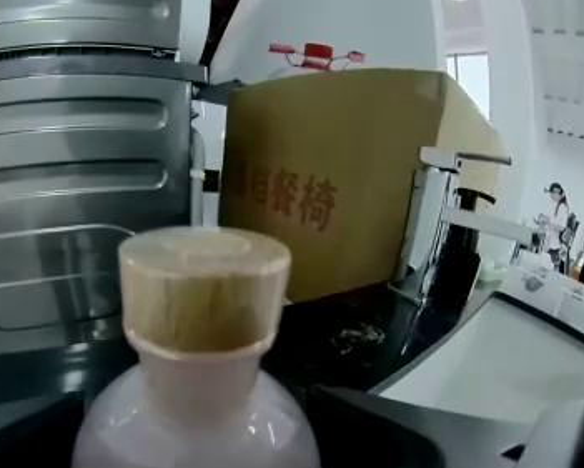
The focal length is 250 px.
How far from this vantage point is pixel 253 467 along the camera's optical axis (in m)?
0.06

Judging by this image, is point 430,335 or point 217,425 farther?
point 430,335

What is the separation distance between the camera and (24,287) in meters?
0.23

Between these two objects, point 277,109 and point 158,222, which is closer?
point 158,222

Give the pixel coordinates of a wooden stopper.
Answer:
(205,285)

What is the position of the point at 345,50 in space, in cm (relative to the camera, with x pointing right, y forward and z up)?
(13.7, 51.6, 39.1)

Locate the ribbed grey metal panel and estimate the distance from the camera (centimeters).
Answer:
(42, 142), 22.4 centimeters

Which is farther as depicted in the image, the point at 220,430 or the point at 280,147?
the point at 280,147

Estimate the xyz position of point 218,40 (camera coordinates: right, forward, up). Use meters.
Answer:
(-0.417, 1.577, 1.416)

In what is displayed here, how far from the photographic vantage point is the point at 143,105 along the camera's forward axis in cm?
31.4

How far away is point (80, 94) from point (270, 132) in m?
0.37

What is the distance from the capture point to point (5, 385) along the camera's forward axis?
67mm

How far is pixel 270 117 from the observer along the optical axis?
0.53 metres

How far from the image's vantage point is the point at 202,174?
418 millimetres

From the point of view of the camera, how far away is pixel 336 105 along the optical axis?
419mm

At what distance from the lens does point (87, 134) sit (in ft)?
0.87

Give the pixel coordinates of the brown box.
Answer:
[351,197]

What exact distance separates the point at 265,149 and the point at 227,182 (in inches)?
8.06

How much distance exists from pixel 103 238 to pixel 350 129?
0.42 m

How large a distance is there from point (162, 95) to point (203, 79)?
77 millimetres
